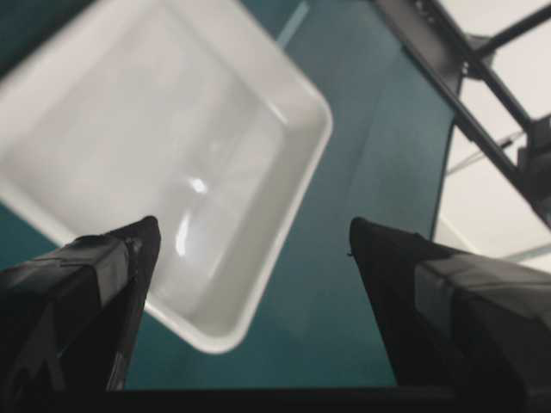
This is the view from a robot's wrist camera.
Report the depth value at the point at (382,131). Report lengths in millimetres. About 658 millimetres
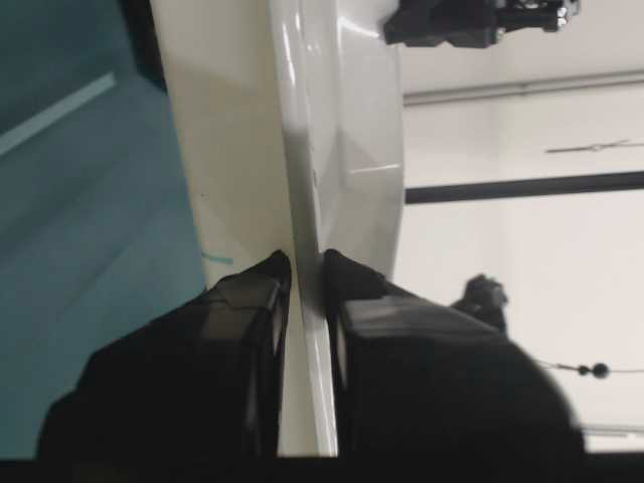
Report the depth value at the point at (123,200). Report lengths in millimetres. About 620 millimetres
